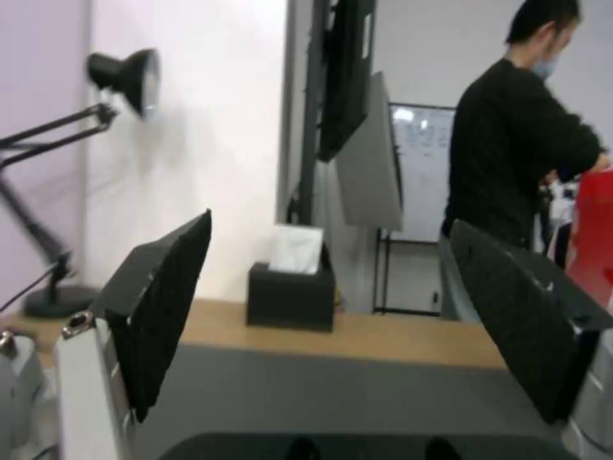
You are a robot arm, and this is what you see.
Which one is more distant from the lens: the point at (363, 198) or the point at (109, 191)? The point at (363, 198)
Distance of the point at (140, 138) from the lens? 0.82 m
distance from camera to the point at (531, 174)? 1.20 m
Which one is farther, camera-wise: the point at (110, 53) or the point at (440, 42)? The point at (440, 42)
How far away from the viewer does the point at (470, 66) sit? 2.93 m
how far away is the point at (110, 53) from the point at (531, 174) 1.46 m
